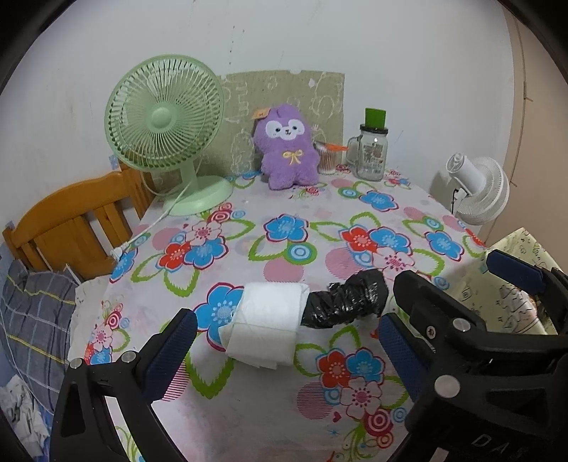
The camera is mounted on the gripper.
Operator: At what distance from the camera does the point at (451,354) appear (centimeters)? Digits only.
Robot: 4.5
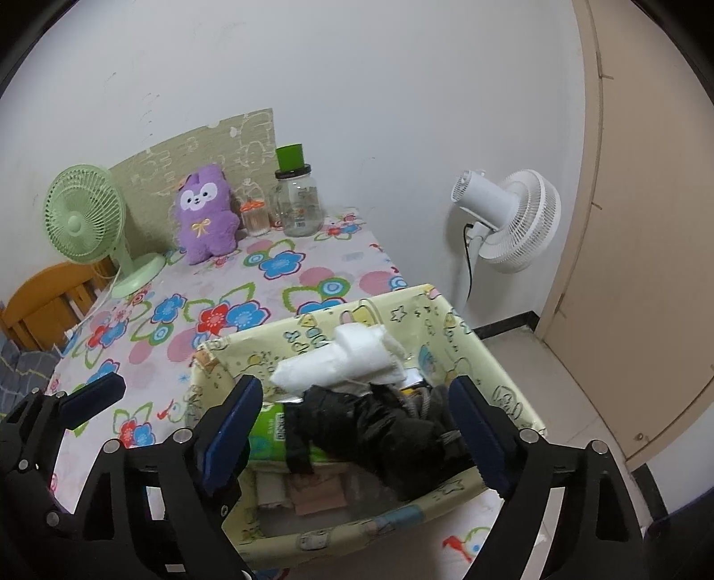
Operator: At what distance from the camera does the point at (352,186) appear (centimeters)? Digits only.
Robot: 64.1
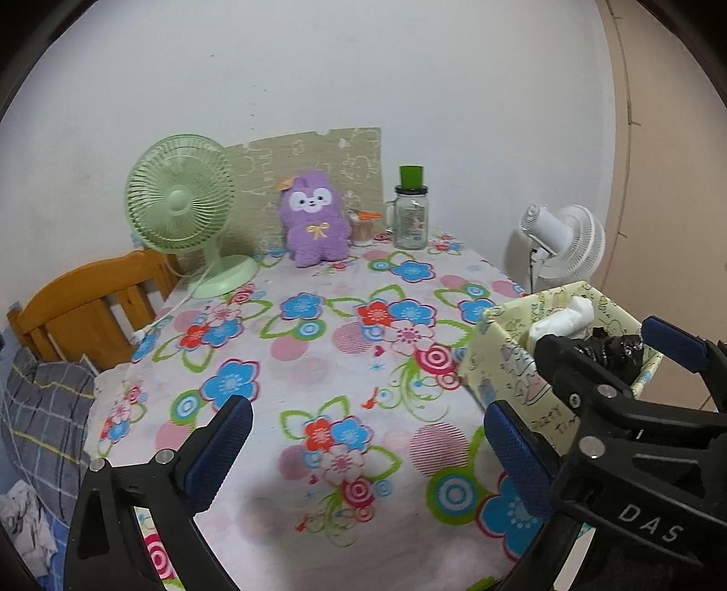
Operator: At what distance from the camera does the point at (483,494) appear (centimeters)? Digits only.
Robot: 19.2
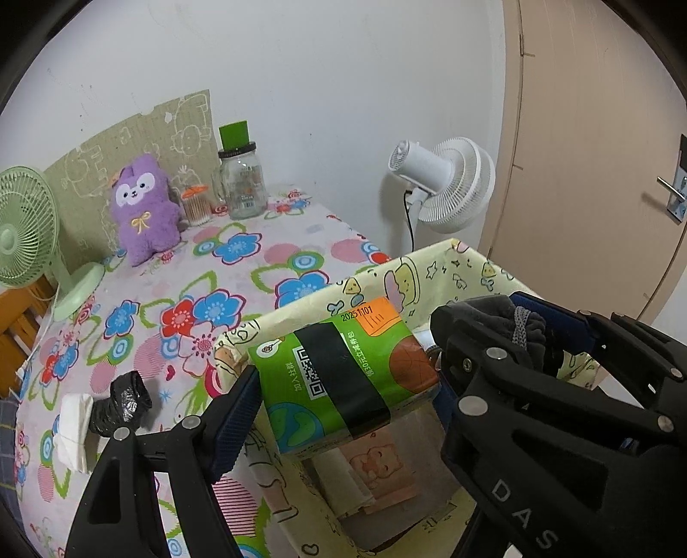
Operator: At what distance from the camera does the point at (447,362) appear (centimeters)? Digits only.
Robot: 10.2
